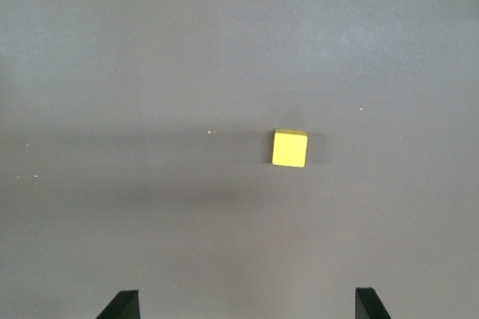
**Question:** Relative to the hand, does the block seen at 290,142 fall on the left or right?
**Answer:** right

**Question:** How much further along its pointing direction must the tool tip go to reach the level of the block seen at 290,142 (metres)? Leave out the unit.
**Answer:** 0.397

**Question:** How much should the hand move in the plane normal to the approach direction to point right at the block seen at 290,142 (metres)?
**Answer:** 0.042 right and 0.044 up

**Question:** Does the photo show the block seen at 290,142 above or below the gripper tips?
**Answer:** above

